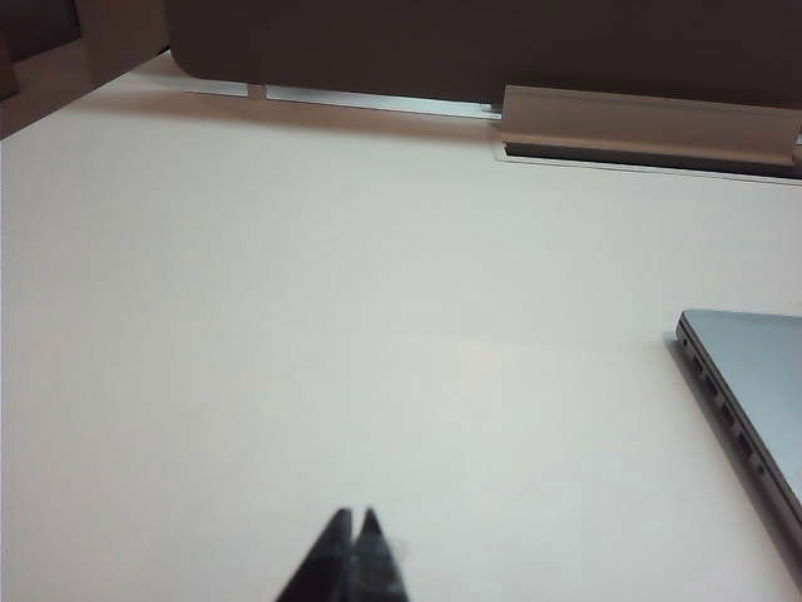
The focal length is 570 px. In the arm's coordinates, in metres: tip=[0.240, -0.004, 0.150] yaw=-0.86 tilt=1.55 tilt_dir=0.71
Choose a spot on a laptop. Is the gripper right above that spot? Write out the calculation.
Laptop: pixel (744, 356)
Where the gripper would land: below the picture
Error right in the picture ≈ 0.207 m
Error up in the picture ≈ 0.213 m
Picture right, in the arm's axes = (cos(yaw), sin(yaw)) = (cos(-0.86), sin(-0.86)) = (0.652, -0.758)
Picture up, in the arm's axes = (-sin(yaw), cos(yaw)) = (0.758, 0.652)
Move = error right × picture right + error up × picture up = 0.207 × (0.652, -0.758) + 0.213 × (0.758, 0.652) = (0.296, -0.018) m
Target = tip + move = (0.240, -0.004) + (0.296, -0.018) = (0.536, -0.022) m
Distance to move = √(0.296² + (-0.018)²) = 0.297 m
Lined up (within 0.02 m)? 0.297 ≥ 0.02, so no
